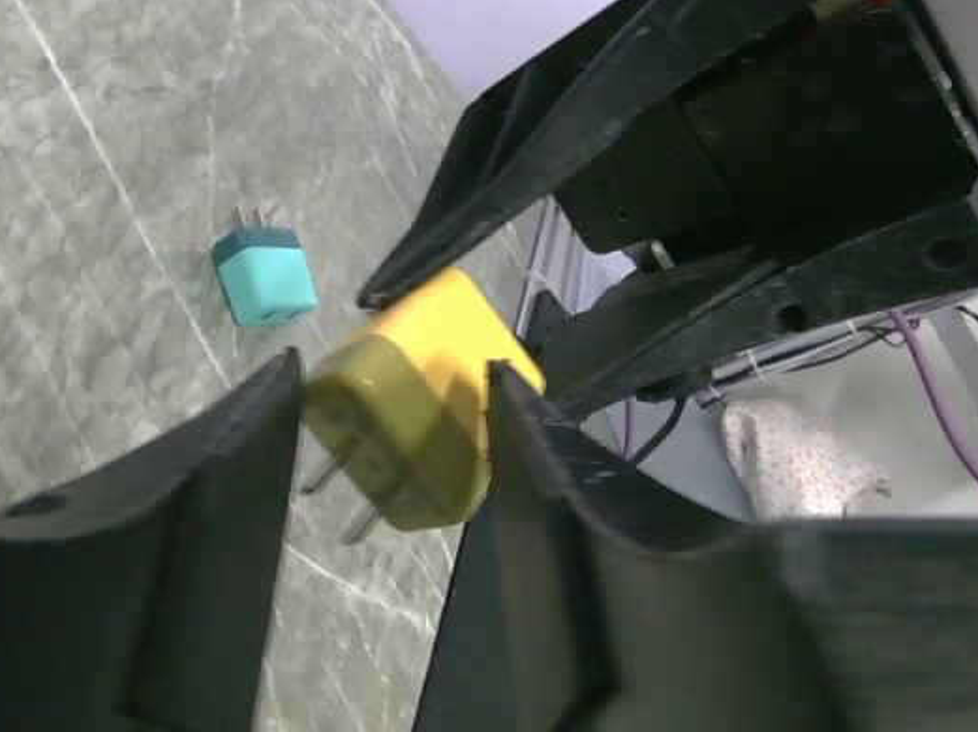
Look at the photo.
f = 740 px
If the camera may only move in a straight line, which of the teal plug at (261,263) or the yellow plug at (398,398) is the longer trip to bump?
the teal plug
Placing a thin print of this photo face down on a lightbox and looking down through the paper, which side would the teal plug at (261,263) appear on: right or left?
right
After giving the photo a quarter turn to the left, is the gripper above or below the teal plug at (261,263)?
above
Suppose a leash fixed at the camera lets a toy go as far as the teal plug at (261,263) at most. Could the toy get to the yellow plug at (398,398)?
yes
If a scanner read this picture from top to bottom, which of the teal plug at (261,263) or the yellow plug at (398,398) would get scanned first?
the teal plug
